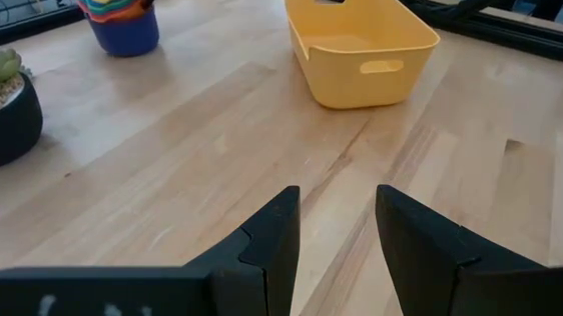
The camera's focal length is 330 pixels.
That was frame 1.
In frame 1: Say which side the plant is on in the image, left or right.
left
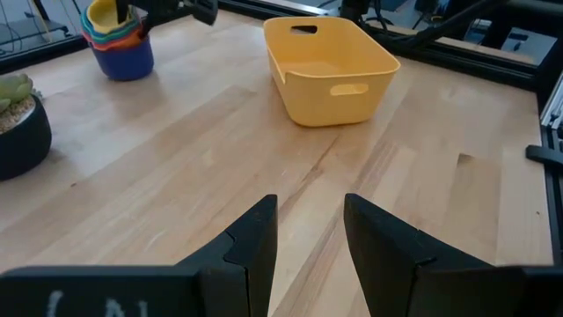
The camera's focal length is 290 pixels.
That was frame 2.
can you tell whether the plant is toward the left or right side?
left
